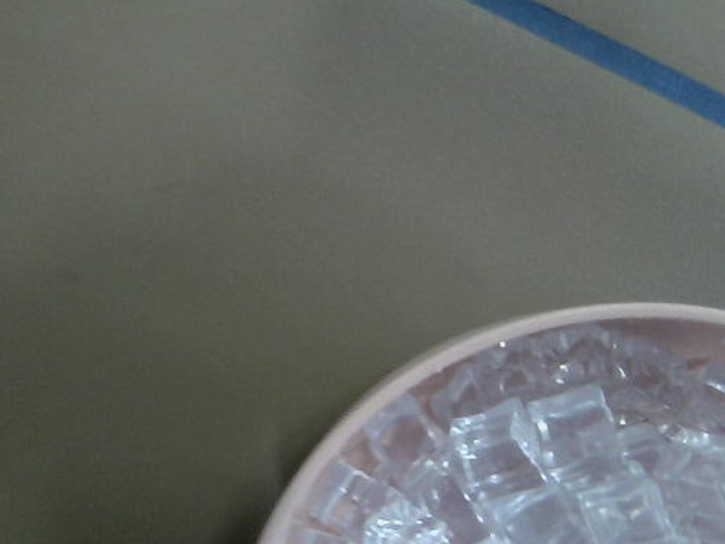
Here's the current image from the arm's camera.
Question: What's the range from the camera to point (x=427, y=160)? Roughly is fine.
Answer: ~27 cm

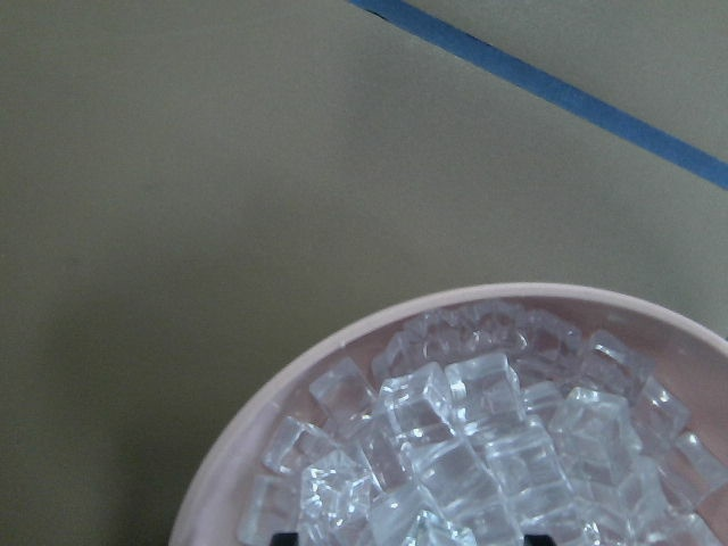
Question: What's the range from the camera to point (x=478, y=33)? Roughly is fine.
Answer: ~22 cm

